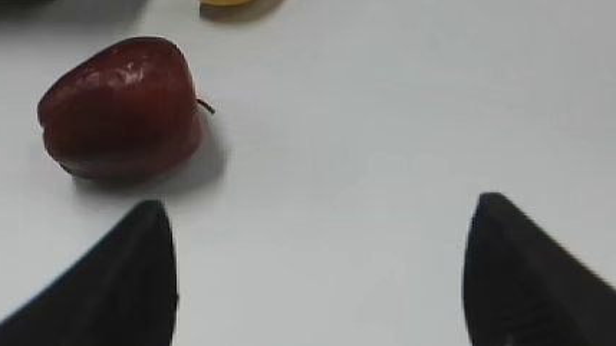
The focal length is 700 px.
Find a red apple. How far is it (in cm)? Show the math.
Position in the image: (124, 109)
Opposite edges: (48, 150), (193, 85)
Apparent size = √((193 − 48)² + (150 − 85)²) = 159 px
Real size ≈ 7.8 cm
Distance = focal length × real size ÷ apparent size = 700 × 7.8 ÷ 159 = 34.3 cm
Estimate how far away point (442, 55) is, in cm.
45.5
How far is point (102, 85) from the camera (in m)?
0.341
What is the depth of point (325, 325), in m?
0.342
